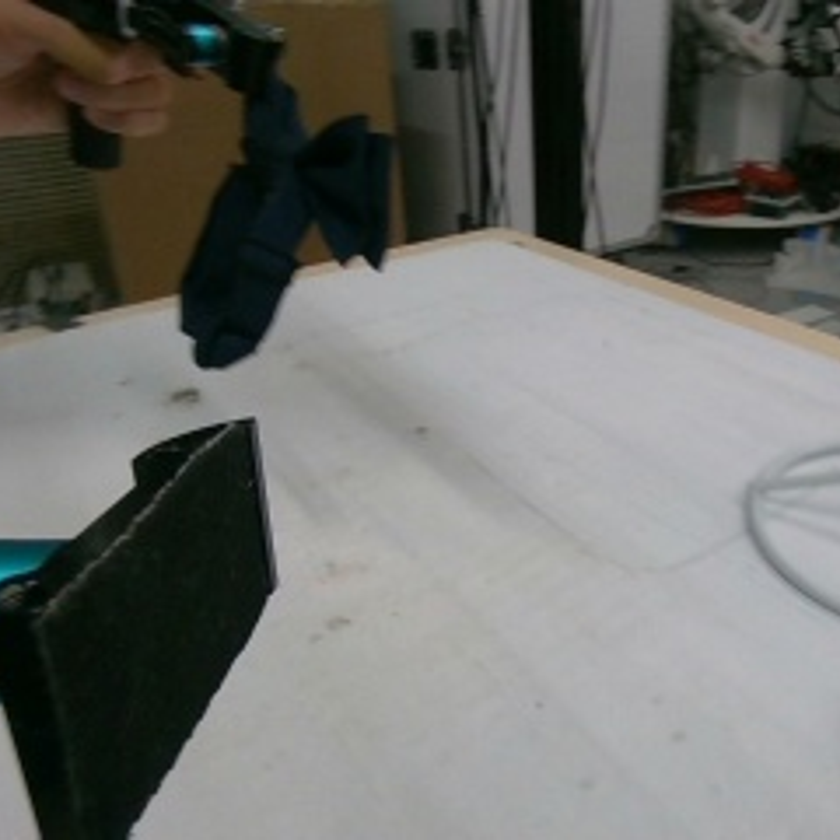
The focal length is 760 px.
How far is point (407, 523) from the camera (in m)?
0.335
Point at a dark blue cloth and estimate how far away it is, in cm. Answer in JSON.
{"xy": [306, 183], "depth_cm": 27.8}
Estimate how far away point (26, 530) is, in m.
0.340
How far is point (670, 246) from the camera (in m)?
3.045
